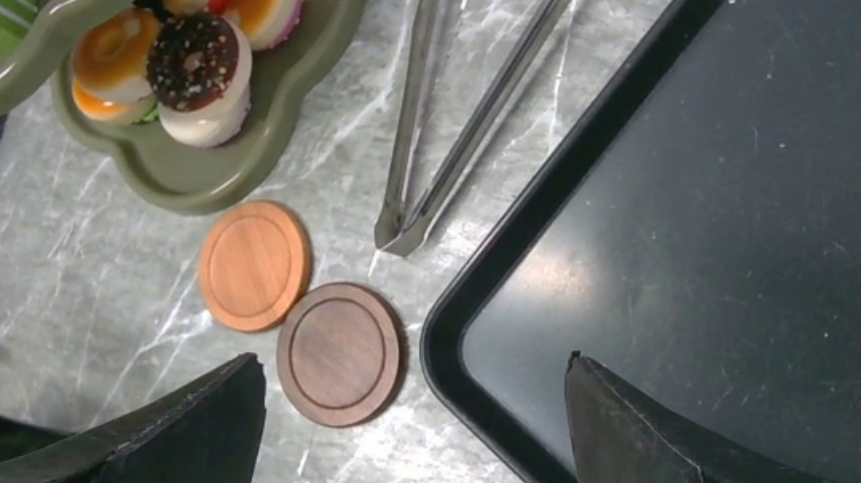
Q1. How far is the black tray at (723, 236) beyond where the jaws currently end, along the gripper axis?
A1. Around 146mm.

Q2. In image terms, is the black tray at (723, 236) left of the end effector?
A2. Nope.

